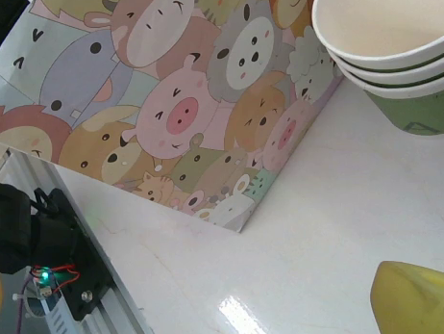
How much more must the gripper move forward for its fingers to be level with the bag near (163,78)?
Around 14.4cm.
Measure the sideways offset of the bag near (163,78) from the jaws.
Left by 1.3cm.
